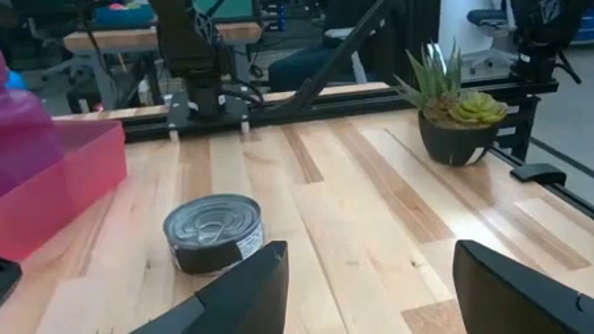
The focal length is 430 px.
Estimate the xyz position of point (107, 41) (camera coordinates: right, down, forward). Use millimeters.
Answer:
(-754, -501, 1804)

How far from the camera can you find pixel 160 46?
23.43 inches

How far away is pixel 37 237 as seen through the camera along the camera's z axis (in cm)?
42.3

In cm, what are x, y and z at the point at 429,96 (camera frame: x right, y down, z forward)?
(16.5, -8.7, 52.0)

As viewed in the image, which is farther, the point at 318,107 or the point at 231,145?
the point at 318,107

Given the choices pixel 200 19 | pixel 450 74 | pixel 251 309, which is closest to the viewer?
pixel 251 309

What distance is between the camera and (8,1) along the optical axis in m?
0.226

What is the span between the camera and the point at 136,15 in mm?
1978

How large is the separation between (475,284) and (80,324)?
1.071ft

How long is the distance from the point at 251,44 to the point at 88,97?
1.049 meters

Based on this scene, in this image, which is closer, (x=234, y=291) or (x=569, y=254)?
(x=234, y=291)

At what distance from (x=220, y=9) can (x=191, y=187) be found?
1.669 metres

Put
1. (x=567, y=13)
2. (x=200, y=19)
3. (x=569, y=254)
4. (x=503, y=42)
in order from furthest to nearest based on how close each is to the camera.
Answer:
(x=503, y=42)
(x=567, y=13)
(x=200, y=19)
(x=569, y=254)

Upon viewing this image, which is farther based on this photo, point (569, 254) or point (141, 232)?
point (141, 232)

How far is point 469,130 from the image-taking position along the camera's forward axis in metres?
0.486

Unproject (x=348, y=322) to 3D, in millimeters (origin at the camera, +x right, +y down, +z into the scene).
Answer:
(38, 114, 305)

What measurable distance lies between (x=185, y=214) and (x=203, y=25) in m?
0.318

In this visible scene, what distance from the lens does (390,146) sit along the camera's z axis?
590 millimetres

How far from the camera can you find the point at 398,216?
427 millimetres

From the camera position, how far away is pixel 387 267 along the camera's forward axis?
0.357 m

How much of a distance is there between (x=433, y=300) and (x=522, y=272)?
10.15 inches

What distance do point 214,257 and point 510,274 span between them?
1.003 ft

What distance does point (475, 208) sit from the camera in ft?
1.404
